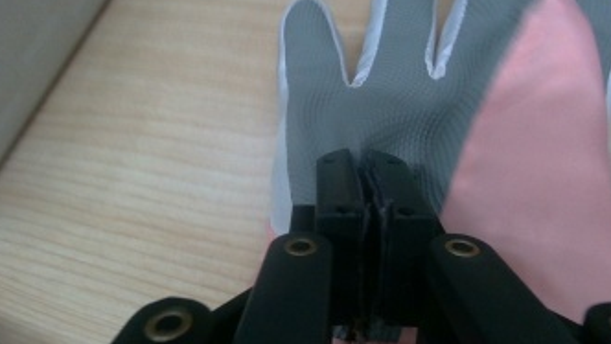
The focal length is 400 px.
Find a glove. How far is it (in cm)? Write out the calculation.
Pixel: (483, 107)
Endpoints: (280, 121), (606, 134)
Size in the image = sqrt((606 - 280)^2 + (134 - 121)^2) = 326 px
Actual size: about 10.2 cm
Depth = focal length * actual size / size in the image = 400 * 10.2 / 326 = 12.5 cm
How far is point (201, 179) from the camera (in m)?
0.167
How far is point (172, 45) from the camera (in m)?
0.208
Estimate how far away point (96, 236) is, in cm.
16.5
